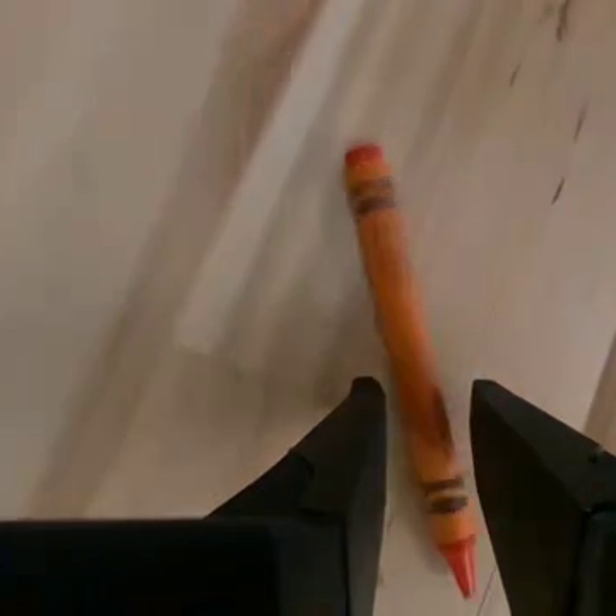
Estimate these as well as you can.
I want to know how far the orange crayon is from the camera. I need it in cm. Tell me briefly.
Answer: About 11 centimeters from the camera.
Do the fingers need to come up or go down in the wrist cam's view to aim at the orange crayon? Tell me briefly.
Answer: Up, as the camera sees it.
